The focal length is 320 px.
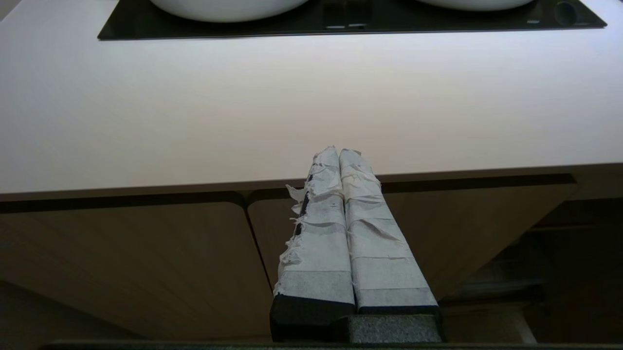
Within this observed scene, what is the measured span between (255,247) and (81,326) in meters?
0.59

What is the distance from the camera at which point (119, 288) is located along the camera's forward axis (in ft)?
1.87

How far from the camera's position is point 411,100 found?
41.1cm

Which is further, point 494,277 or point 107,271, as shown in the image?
point 494,277

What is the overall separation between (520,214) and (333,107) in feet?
0.98

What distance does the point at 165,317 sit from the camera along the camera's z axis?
0.75 metres

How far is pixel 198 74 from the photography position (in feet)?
1.43

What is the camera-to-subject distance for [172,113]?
1.279ft

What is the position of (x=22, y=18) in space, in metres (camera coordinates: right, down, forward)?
(-0.458, -0.254, 0.502)

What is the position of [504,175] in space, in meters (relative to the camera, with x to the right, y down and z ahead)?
(0.221, -0.003, 0.360)

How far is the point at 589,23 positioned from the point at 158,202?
716mm

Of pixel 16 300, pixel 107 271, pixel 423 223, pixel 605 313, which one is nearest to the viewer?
pixel 423 223

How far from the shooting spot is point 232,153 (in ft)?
1.16

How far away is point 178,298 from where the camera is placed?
644 millimetres

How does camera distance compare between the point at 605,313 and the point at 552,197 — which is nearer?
the point at 552,197

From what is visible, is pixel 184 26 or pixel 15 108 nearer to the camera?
pixel 15 108

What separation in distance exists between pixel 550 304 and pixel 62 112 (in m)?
1.26

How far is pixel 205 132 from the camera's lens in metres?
0.37

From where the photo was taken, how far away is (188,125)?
37.8 centimetres

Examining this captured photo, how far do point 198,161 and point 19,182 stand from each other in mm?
179

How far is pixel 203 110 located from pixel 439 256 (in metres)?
0.44

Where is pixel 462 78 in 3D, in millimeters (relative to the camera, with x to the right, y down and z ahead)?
(212, -140, 441)

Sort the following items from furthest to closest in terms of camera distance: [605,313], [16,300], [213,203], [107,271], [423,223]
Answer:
[605,313]
[16,300]
[107,271]
[423,223]
[213,203]
